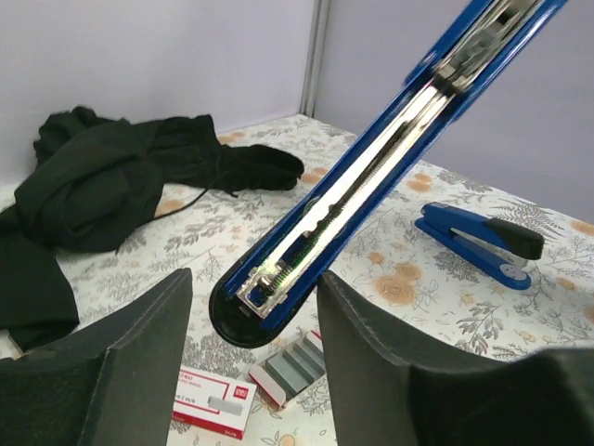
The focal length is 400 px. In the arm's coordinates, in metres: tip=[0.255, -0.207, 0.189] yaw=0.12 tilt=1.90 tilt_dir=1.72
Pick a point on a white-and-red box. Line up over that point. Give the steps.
White-and-red box: at (213, 399)
Where the gripper would land: (255, 277)
Error right in the image ≈ -0.019 m
Error up in the image ≈ 0.067 m, ignoring height (the point only appears below the landing spot because of the viewpoint)
Image right, in the arm's axes = (cos(yaw), sin(yaw)) = (cos(0.12), sin(0.12)) = (0.993, 0.120)
Image up, in the arm's axes = (-sin(yaw), cos(yaw)) = (-0.120, 0.993)
Move = error right · image right + error up · image up = -0.019 · (0.993, 0.120) + 0.067 · (-0.120, 0.993) = (-0.027, 0.064) m
New position = tip + move = (0.255, -0.207) + (-0.027, 0.064) = (0.228, -0.143) m
Length of the move = √((-0.027)² + 0.064²) = 0.069 m
Already lined up (within 0.02 m)? 0.069 ≥ 0.02, so no
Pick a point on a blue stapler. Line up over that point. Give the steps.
Blue stapler: at (495, 243)
Where the gripper would land: (255, 277)
Error right in the image ≈ 0.281 m
Error up in the image ≈ 0.262 m
Image right, in the arm's axes = (cos(yaw), sin(yaw)) = (cos(0.12), sin(0.12)) = (0.993, 0.120)
Image up, in the arm's axes = (-sin(yaw), cos(yaw)) = (-0.120, 0.993)
Move = error right · image right + error up · image up = 0.281 · (0.993, 0.120) + 0.262 · (-0.120, 0.993) = (0.248, 0.294) m
New position = tip + move = (0.255, -0.207) + (0.248, 0.294) = (0.503, 0.087) m
Length of the move = √(0.248² + 0.294²) = 0.385 m
Already lined up (within 0.02 m)? 0.385 ≥ 0.02, so no
